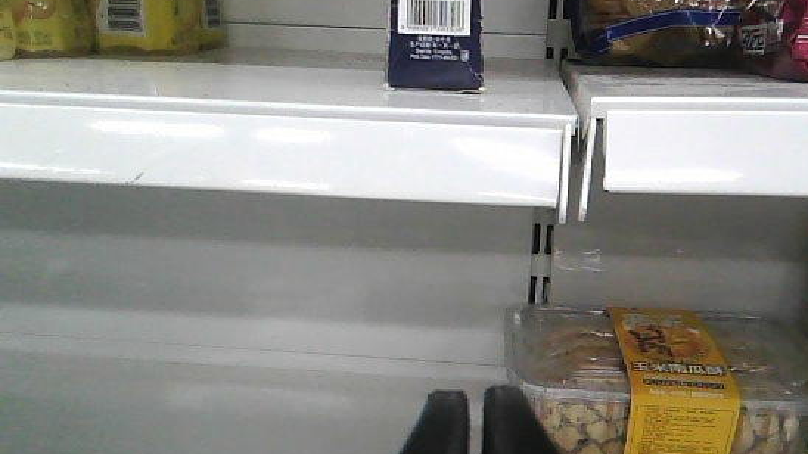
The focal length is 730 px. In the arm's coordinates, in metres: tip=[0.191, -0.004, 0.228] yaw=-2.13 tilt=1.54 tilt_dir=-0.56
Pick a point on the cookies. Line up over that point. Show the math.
Cookies: pixel (435, 14)
Spot straight below the gripper: below the picture
Offset right in the picture: about -0.013 m
Offset up in the picture: about 0.225 m
Picture right, in the arm's axes = (cos(yaw), sin(yaw)) = (cos(-2.13), sin(-2.13)) = (-0.531, -0.848)
Picture up, in the arm's axes = (-sin(yaw), cos(yaw)) = (0.848, -0.531)
Move = offset right * picture right + offset up * picture up = -0.013 * (-0.531, -0.848) + 0.225 * (0.848, -0.531) = (0.198, -0.108) m
Goal = tip + move = (0.191, -0.004) + (0.198, -0.108) = (0.389, -0.112) m
Length of the move = sqrt(0.198^2 + (-0.108)^2) = 0.226 m
Lined up before the move (within 0.02 m)? 0.226 >= 0.02, so no
